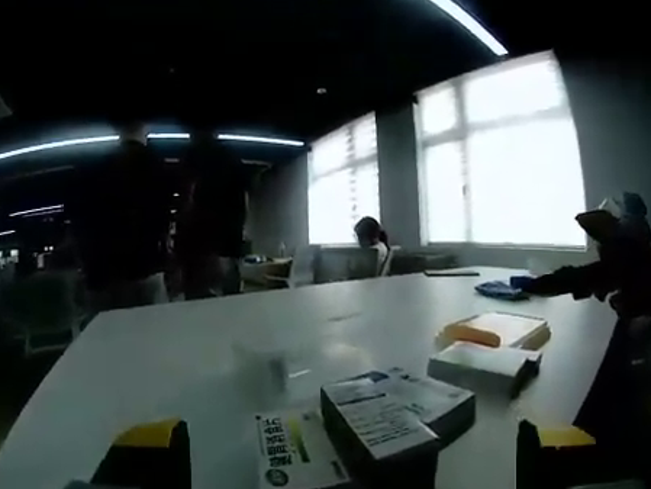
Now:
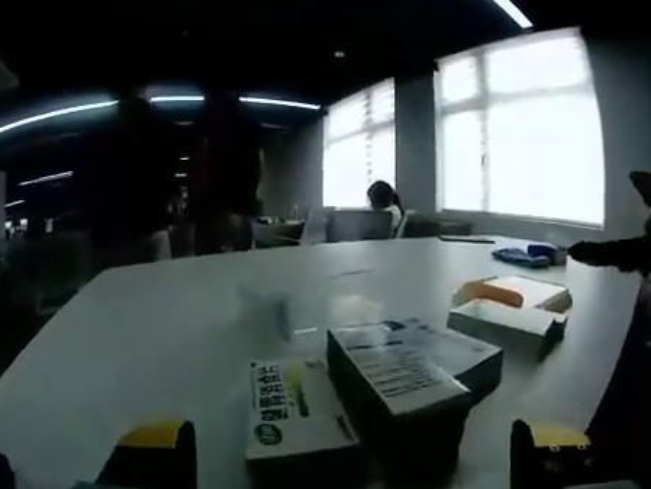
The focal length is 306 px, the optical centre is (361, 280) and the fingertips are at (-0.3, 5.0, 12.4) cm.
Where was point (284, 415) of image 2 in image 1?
[289, 461]
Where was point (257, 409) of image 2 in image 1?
[265, 457]
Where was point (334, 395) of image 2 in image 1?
[328, 443]
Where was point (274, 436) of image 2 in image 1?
[282, 478]
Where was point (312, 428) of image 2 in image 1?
[312, 471]
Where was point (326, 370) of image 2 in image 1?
[321, 422]
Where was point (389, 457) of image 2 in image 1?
out of view
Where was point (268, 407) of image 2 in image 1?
[275, 454]
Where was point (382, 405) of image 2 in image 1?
[366, 452]
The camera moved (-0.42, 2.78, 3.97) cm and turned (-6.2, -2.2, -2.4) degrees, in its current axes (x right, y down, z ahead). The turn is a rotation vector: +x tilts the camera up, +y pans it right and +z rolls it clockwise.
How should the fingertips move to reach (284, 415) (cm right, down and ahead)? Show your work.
In image 1: (289, 461)
Lens distortion: too large to triangulate
Depth ≈ 16.7 cm
Right of the camera ≈ -4.6 cm
Down from the camera ≈ 8.1 cm
From the fingertips = (right, down, depth) - fingertips = (-4.6, 8.1, 16.7) - (-0.3, 5.0, 12.4) = (-4.3, 3.1, 4.3) cm
Between the fingers? no
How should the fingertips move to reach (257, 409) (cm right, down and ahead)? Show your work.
In image 1: (265, 457)
Lens distortion: too large to triangulate
Depth ≈ 17.1 cm
Right of the camera ≈ -6.5 cm
Down from the camera ≈ 8.0 cm
From the fingertips = (right, down, depth) - fingertips = (-6.5, 8.0, 17.1) - (-0.3, 5.0, 12.4) = (-6.2, 3.0, 4.7) cm
Between the fingers? no
